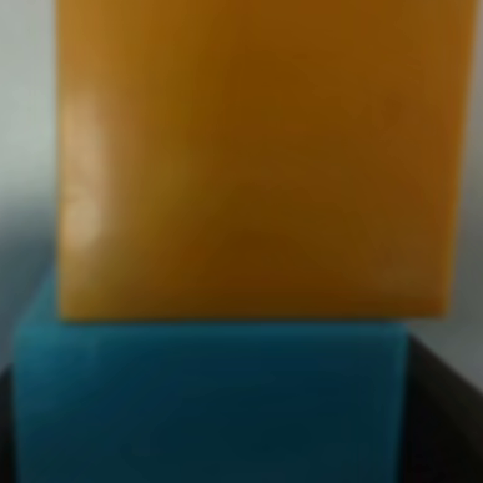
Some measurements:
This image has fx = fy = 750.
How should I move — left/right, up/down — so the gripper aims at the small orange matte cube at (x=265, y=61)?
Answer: right 0.4 cm; up 5.7 cm
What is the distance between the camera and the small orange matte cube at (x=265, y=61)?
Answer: about 7.7 cm
